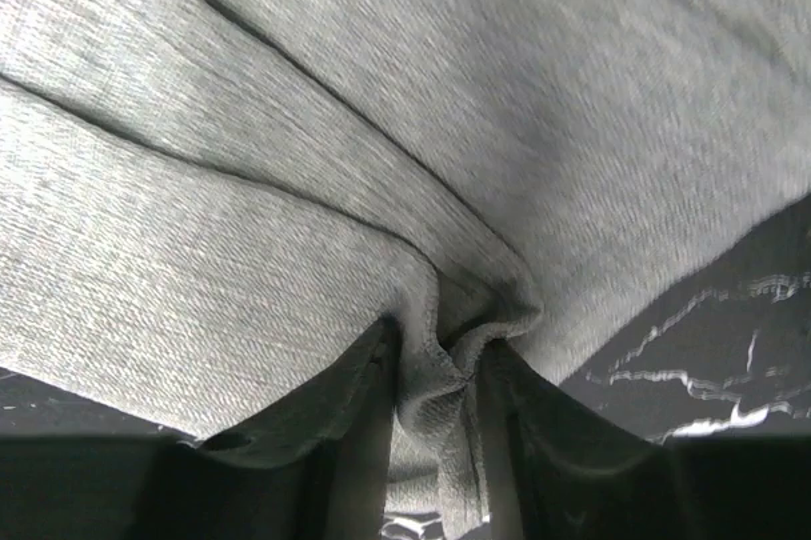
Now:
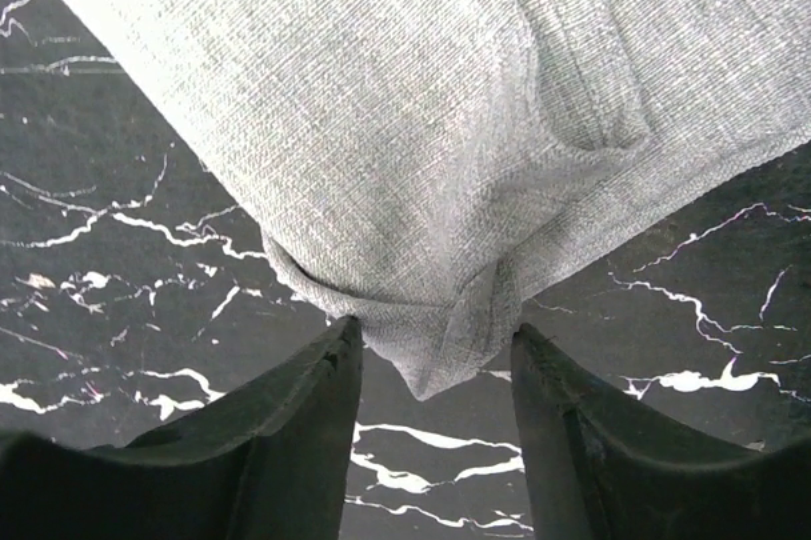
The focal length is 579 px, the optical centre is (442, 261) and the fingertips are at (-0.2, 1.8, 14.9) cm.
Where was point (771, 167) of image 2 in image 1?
[704, 270]
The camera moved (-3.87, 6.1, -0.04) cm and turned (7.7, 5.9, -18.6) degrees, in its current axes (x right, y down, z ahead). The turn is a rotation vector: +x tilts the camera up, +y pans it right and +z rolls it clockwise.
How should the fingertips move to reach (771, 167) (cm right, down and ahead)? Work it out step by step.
Match in image 1: (704, 270)
Lens distortion: small
Without the rotation = (704, 270) rotated by (-7.7, -5.9, 18.6) degrees = (612, 418)
Disparity in y = 418 - 167 = 251 px
Pixels from centre = 418 - 261 = 157 px
Depth = (focal length · move down - pixels from centre · move ahead) / disparity = (579 · 6.1 - 157 · (-0.04)) / 251 = (3531.9 - (-6.28)) / 251 = 3538.18 / 251 = 14.1 cm
Right of the camera = (x - centre x) · depth / focal length = (771 - 442) · 14.1 / 579 = 8.0 cm
Down from the camera = (y - centre y) · depth / focal length = (167 - 261) · 14.1 / 579 = -2.3 cm
Offset = (right, down, depth) - fingertips = (8.0, -2.3, 14.1) - (-0.2, 1.8, 14.9) = (8.2, -4.1, -0.8) cm
Would the fingertips close on that exact spot? no
